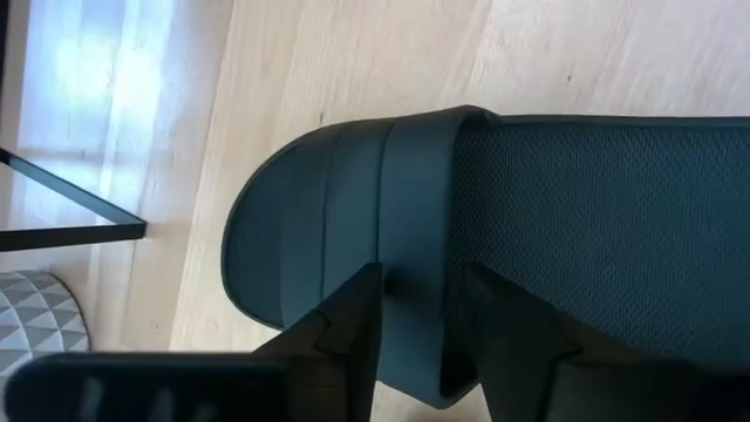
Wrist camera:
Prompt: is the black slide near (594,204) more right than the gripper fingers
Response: Yes

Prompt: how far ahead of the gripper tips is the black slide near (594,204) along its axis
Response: 0.6 inches

